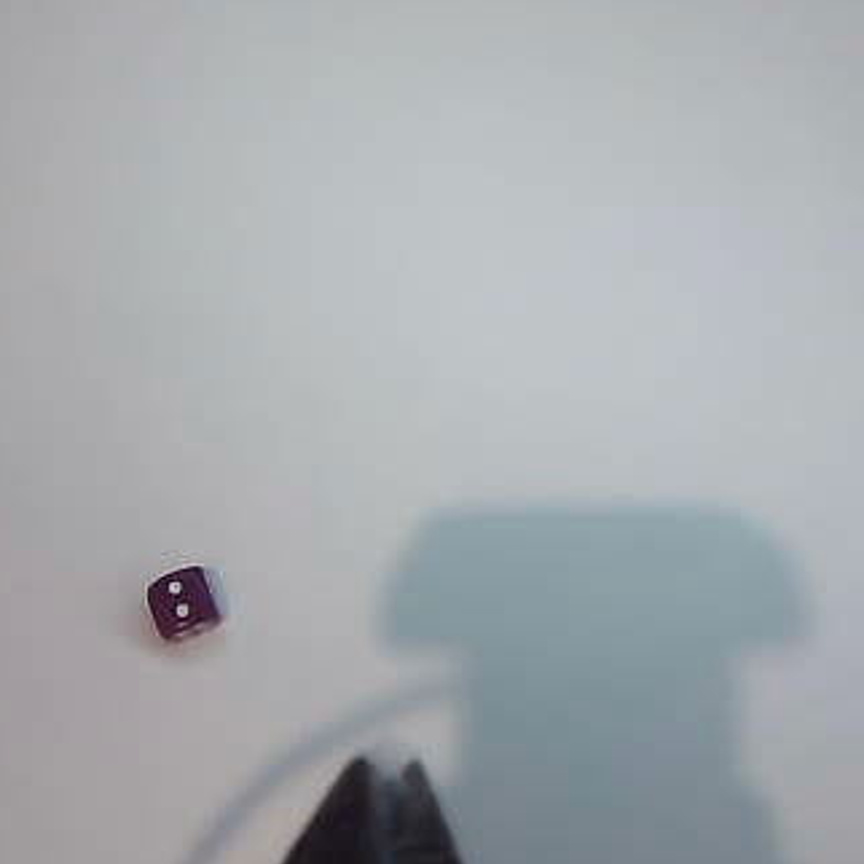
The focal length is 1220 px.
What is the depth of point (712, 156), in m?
0.31
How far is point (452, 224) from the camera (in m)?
0.30
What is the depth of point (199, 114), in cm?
31.3
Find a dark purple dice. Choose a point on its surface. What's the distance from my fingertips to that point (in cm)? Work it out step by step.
Where the fingertips would meet: at (384, 763), depth ≈ 9.6 cm
Dark purple dice: at (189, 602), depth ≈ 25.4 cm
Ahead = object depth - fingertip depth = 25.4 - 9.6 = 15.8 cm
Right of the fingertips ≈ -5.5 cm
Down from the fingertips ≈ 2.8 cm
Total distance = √(ahead² + right² + down²) = √(15.8² + (-5.5)² + 2.8²) = 17.0 cm
